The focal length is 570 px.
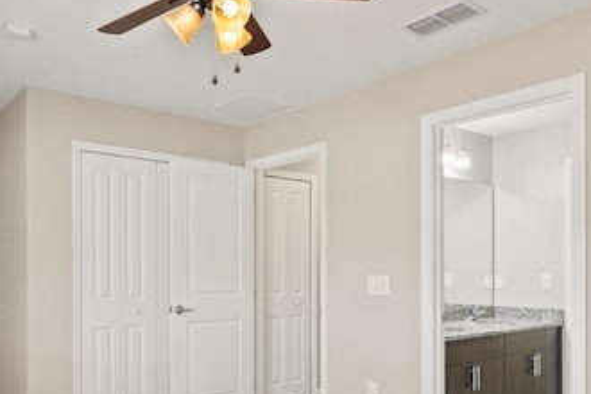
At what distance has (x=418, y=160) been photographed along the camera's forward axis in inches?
143

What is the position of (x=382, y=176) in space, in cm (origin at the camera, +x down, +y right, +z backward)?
(-12, 54, -382)

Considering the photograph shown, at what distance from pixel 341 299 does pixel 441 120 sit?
1.35m

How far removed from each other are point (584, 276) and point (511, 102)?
979 millimetres

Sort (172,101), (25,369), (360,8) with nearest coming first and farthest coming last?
(360,8)
(25,369)
(172,101)

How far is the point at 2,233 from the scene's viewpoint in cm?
411

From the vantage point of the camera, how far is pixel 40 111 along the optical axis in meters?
3.77

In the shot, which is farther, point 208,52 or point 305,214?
point 305,214

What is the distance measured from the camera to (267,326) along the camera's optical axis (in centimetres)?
491

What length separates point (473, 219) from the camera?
17.7ft

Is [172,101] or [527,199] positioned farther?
[527,199]

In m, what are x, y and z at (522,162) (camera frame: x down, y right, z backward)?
(-0.27, 1.96, -5.34)

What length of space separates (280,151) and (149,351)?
1.88 m

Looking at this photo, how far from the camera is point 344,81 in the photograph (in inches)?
154

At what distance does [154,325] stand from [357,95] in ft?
7.24

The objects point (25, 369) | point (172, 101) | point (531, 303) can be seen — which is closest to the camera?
point (25, 369)

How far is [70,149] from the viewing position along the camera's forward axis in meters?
3.87

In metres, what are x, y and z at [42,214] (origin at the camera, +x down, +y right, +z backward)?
(0.11, -1.72, -3.69)

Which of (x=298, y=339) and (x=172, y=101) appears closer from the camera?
(x=172, y=101)

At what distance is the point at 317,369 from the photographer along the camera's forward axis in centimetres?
529

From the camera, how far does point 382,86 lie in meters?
3.89

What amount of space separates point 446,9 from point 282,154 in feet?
6.36

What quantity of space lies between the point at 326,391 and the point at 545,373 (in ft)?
6.28
